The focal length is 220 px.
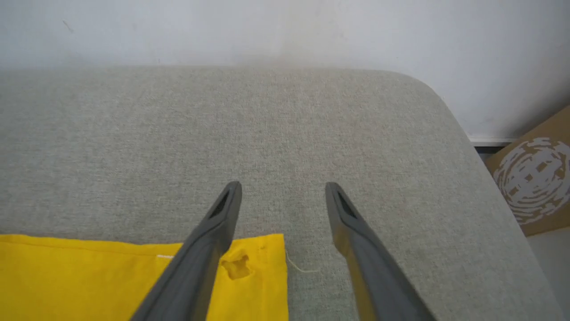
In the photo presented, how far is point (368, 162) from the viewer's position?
21.6cm

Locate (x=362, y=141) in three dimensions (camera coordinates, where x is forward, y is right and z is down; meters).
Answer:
(0.231, 0.083, -0.019)

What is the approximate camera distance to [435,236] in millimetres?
184

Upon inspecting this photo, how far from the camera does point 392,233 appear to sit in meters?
0.180

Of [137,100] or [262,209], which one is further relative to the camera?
[137,100]

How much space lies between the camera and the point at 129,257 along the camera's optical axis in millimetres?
146

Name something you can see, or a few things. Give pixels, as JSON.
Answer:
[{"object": "cardboard box", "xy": [539, 178]}]

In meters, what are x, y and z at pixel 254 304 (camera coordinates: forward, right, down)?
(0.138, -0.019, 0.092)

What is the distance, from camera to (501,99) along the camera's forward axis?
50.7cm

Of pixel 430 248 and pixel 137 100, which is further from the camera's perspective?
pixel 137 100

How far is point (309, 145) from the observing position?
0.719ft

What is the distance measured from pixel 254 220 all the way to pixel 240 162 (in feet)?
0.178

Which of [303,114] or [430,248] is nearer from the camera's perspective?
[430,248]

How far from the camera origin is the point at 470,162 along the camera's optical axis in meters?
0.242

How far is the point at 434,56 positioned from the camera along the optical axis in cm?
40.8

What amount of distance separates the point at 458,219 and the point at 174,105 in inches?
11.90

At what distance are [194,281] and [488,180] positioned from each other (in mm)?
303

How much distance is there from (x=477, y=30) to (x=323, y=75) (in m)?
0.311
